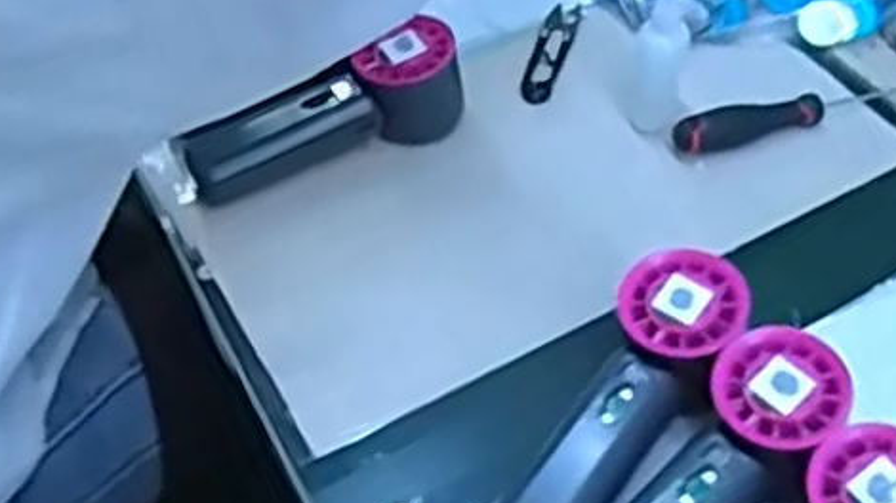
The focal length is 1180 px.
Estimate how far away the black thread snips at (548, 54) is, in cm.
72.5
